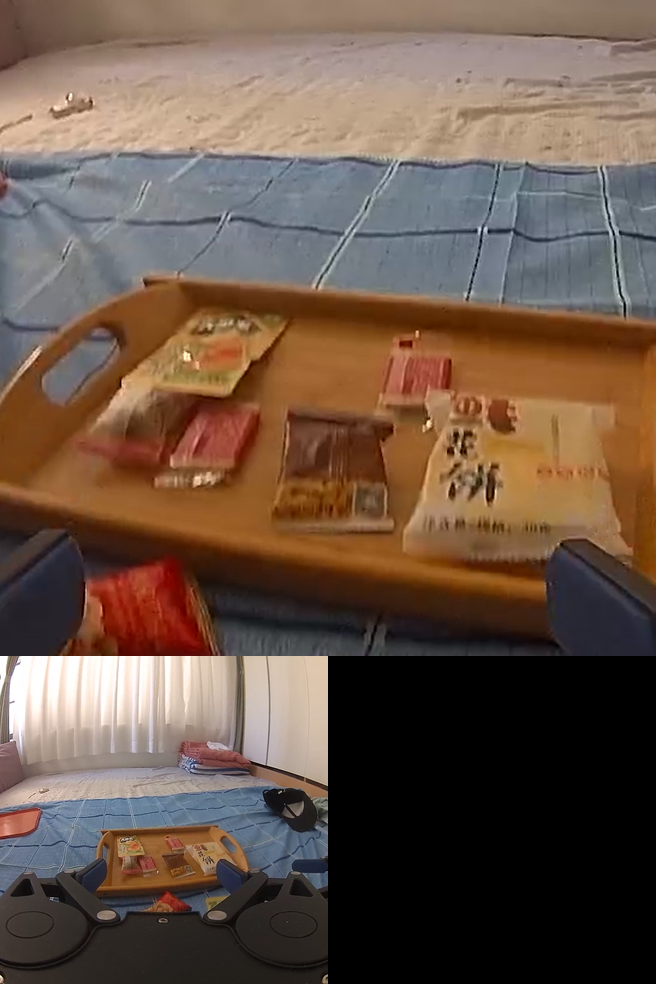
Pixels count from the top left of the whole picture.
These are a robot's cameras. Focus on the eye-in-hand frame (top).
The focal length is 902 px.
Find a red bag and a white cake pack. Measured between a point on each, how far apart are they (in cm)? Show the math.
Red bag: pixel (134, 627), depth: about 31.8 cm
White cake pack: pixel (512, 483), depth: about 37.7 cm
Offset across the image: about 15.8 cm
Depth offset = 37.7 - 31.8 = 5.9 cm
Total distance = sqrt(offset across the image^2 + depth offset^2) = sqrt(15.8^2 + 5.9^2) = 16.9 cm
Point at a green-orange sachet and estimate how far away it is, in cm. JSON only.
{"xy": [208, 351], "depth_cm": 52.8}
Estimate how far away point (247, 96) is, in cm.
126.7
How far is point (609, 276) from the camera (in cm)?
63.1
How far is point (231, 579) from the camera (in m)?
0.370
